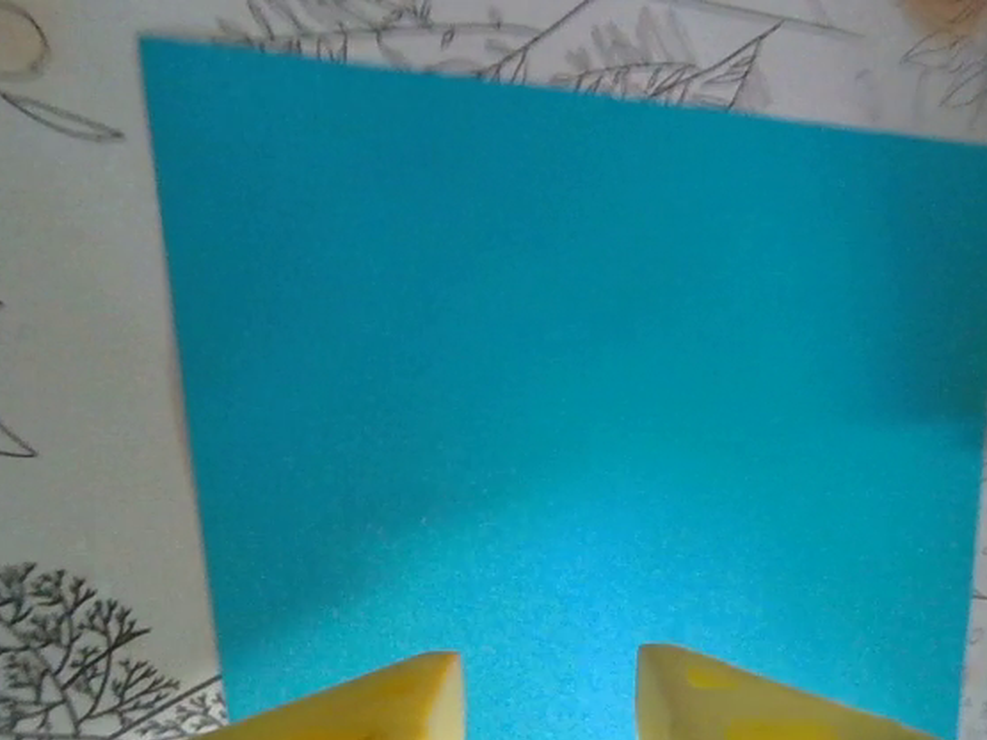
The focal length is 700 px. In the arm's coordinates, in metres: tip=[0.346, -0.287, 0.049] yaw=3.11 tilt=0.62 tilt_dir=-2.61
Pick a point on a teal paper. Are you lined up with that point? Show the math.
Teal paper: at (564, 381)
Going straight down, the gripper lands at: (464, 612)
Gap right in the picture ≈ 0.019 m
Gap up in the picture ≈ 0.039 m
Picture right, in the arm's axes = (cos(yaw), sin(yaw)) = (cos(3.11), sin(3.11)) = (-1.000, 0.032)
Picture up, in the arm's axes = (-sin(yaw), cos(yaw)) = (-0.032, -1.000)
Move = gap right × picture right + gap up × picture up = 0.019 × (-1.000, 0.032) + 0.039 × (-0.032, -1.000) = (-0.020, -0.038) m
Goal = tip + move = (0.346, -0.287) + (-0.020, -0.038) = (0.326, -0.325) m
Length of the move = √((-0.020)² + (-0.038)²) = 0.043 m
Lined up (within 0.02 m)? 0.043 ≥ 0.02, so no
